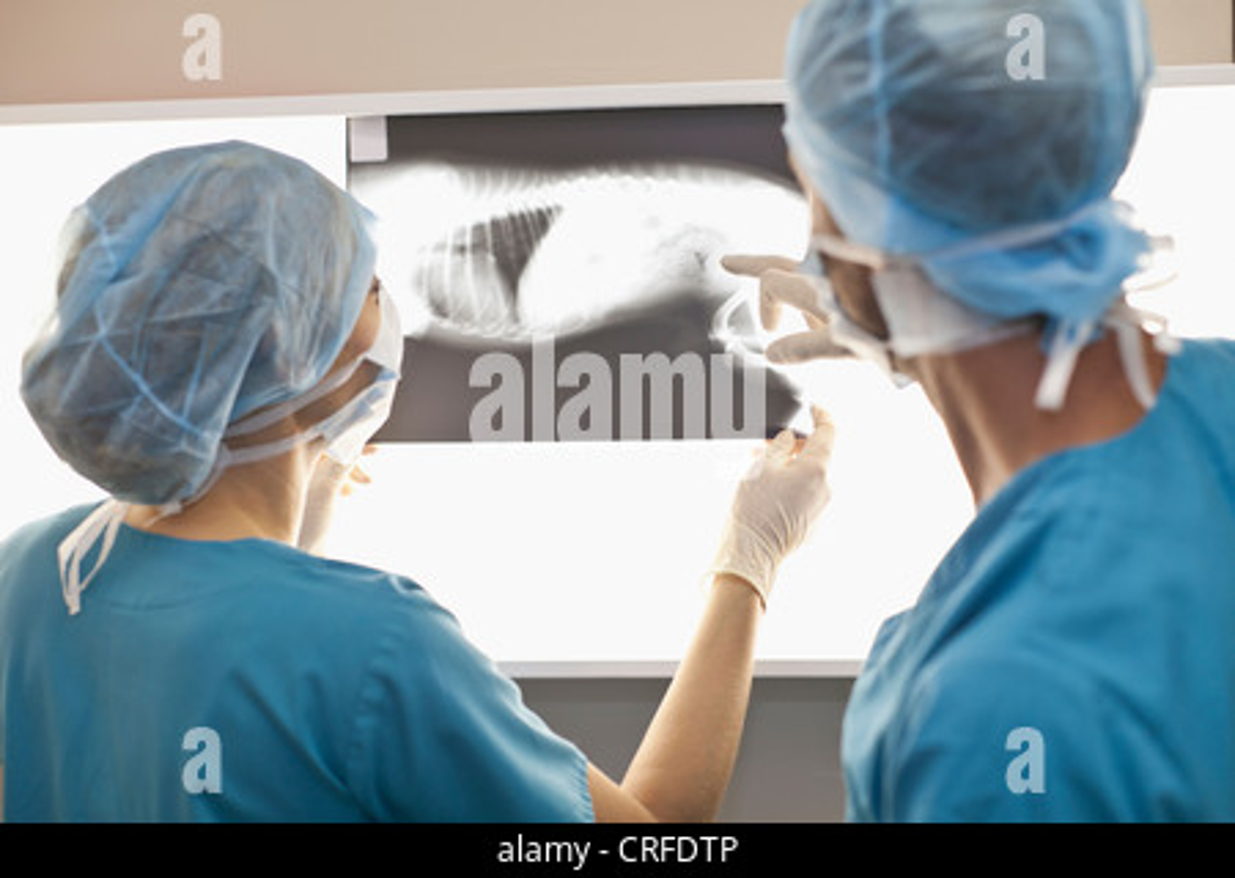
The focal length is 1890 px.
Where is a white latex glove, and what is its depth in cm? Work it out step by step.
Location: (775, 506)
Opposite edges: (739, 577), (824, 412)
Size in pixels = √((824 - 739)² + (577 - 412)²) = 186 px
True size ≈ 15.0 cm
Depth = focal length · true size / size in pixels = 1890 · 15.0 / 186 = 152.4 cm
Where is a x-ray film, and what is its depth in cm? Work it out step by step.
Location: (585, 273)
Opposite edges: (382, 267), (800, 251)
Size in pixels = √((800 - 382)² + (267 - 251)²) = 418 px
True size ≈ 36.6 cm
Depth = focal length · true size / size in pixels = 1890 · 36.6 / 418 = 165.5 cm
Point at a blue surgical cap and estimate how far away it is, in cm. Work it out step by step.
Location: (193, 311)
Opposite edges: (64, 459), (316, 174)
Size in pixels = √((316 - 64)² + (459 - 174)²) = 380 px
True size ≈ 24.8 cm
Depth = focal length · true size / size in pixels = 1890 · 24.8 / 380 = 123.3 cm
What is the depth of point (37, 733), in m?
1.234
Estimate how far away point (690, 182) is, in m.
1.642
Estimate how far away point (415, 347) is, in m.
1.668
